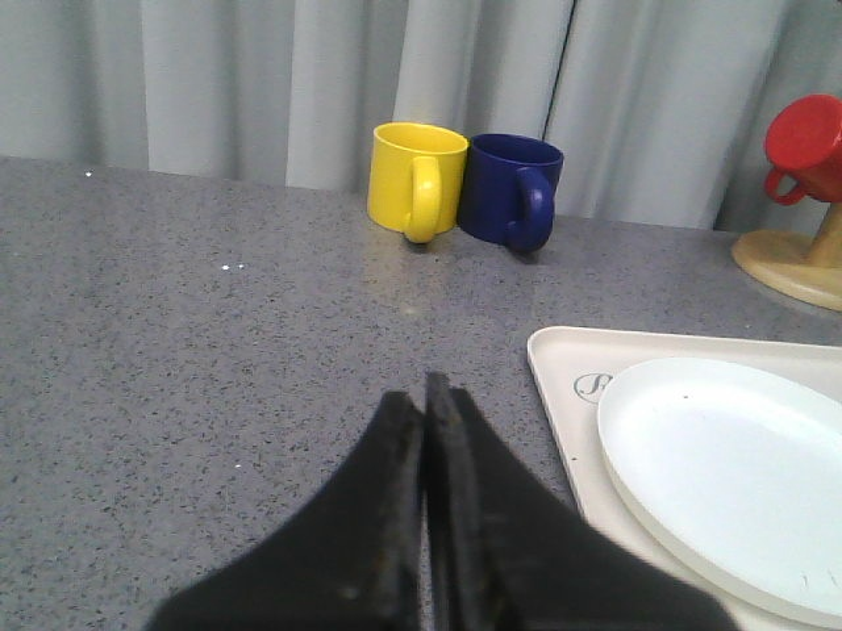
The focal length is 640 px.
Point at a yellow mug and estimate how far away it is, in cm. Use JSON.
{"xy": [416, 157], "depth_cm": 55.9}
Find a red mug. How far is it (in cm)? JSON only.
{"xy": [803, 145], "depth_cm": 52.3}
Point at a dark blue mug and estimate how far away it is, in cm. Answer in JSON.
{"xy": [513, 171], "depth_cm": 56.4}
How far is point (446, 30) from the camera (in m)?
0.591
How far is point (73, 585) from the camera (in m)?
0.262
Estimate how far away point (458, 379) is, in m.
0.413
